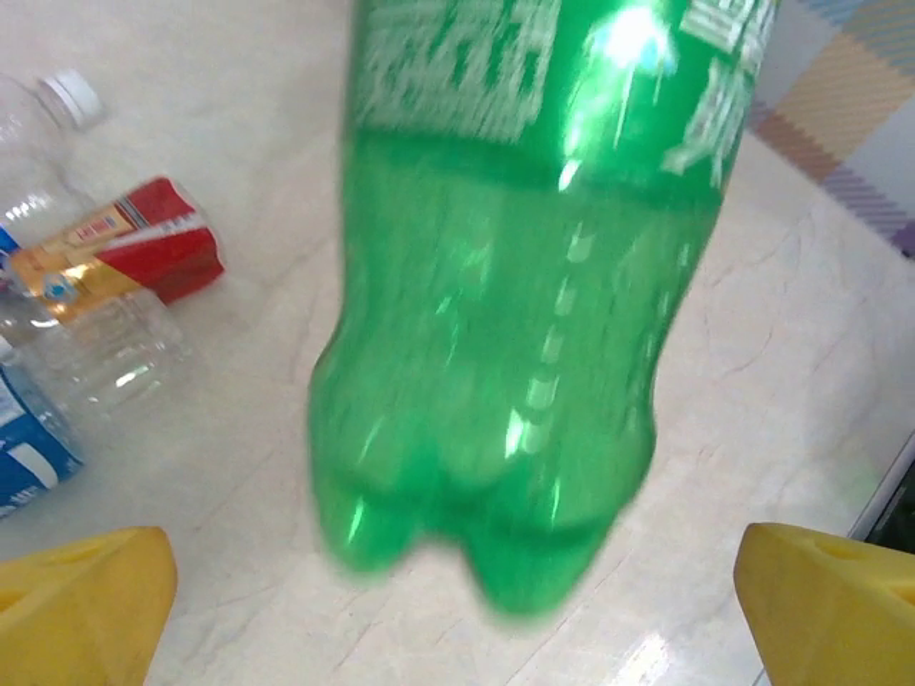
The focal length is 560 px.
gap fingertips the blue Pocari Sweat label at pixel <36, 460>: 24 cm.
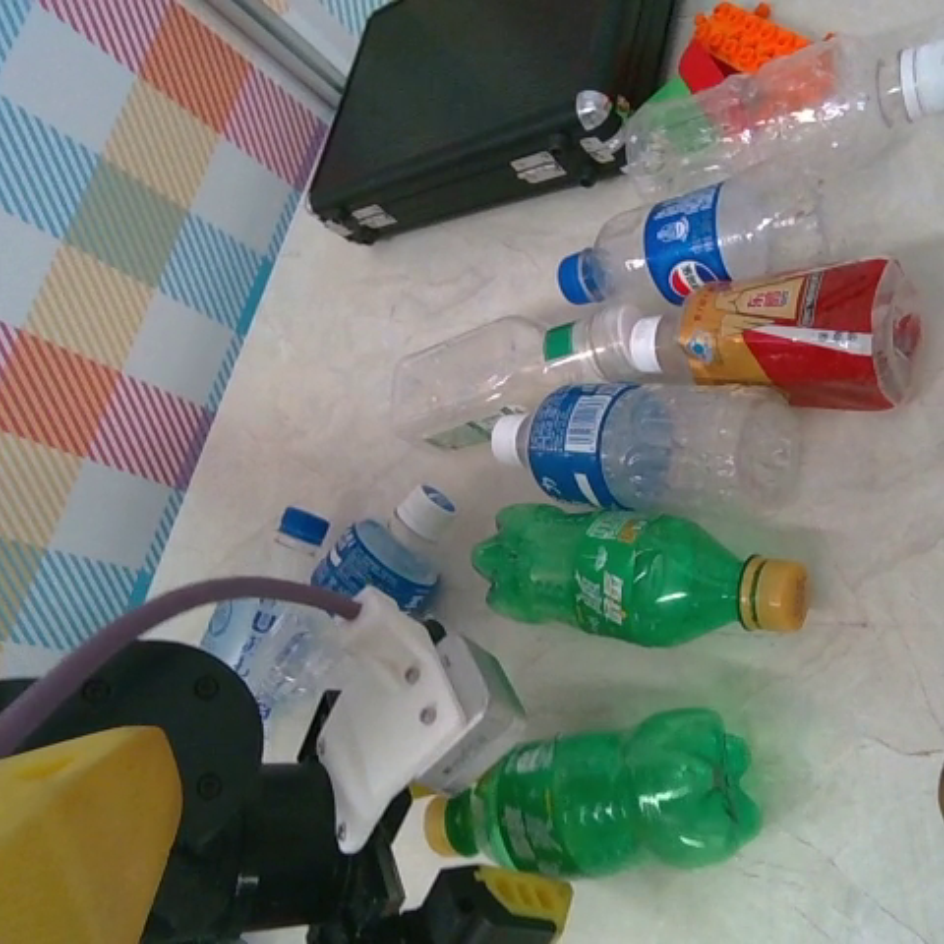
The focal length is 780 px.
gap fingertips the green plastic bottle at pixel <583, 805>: 24 cm.
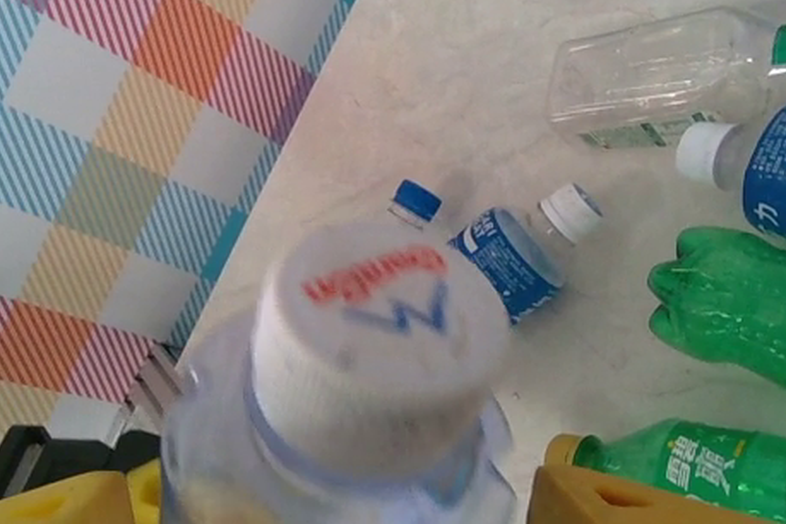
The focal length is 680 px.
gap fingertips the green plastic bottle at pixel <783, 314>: 25 cm.
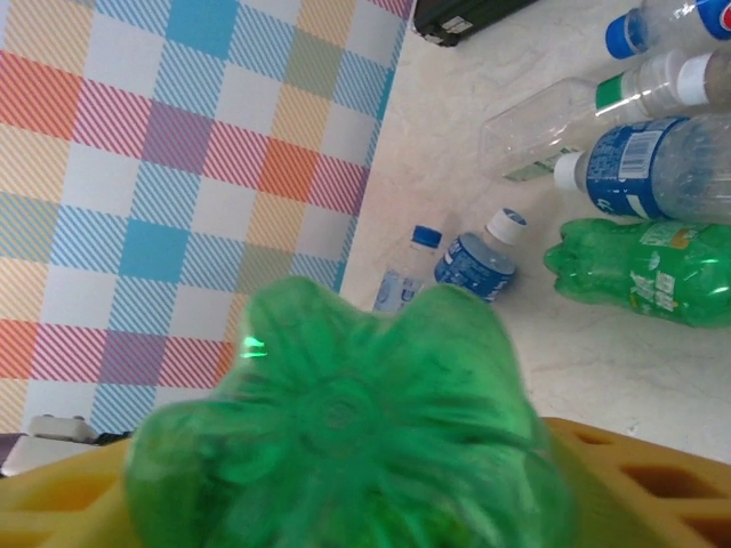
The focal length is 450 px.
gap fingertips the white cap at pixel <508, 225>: 33 cm.
